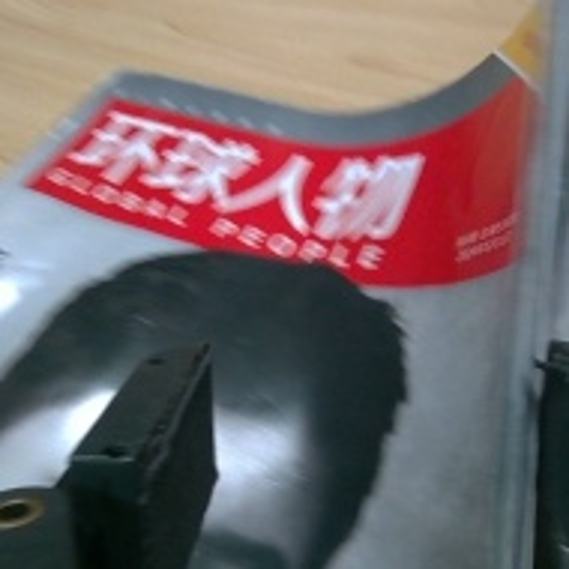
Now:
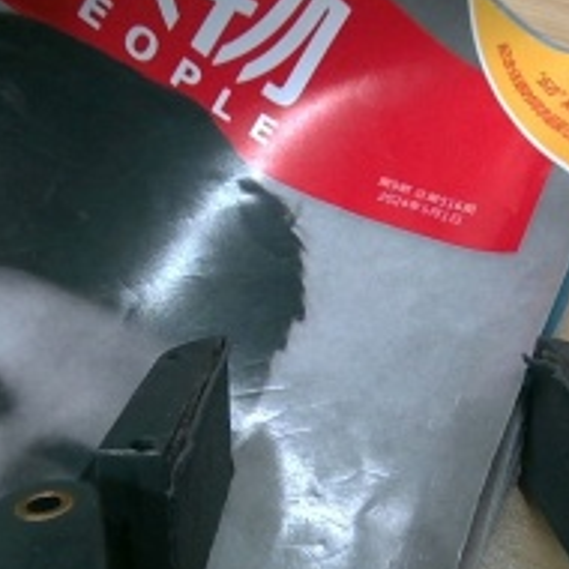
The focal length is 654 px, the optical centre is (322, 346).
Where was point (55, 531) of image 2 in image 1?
on the gripper
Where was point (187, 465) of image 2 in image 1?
on the gripper
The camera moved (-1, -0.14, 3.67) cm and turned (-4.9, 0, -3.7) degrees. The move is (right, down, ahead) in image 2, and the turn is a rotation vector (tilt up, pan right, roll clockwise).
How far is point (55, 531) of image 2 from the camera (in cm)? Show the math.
Match in image 1: it moves with the camera, so can't triangulate
Depth ≈ 6.0 cm
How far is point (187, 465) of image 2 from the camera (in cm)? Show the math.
Match in image 1: it moves with the camera, so can't triangulate
Depth ≈ 7.2 cm
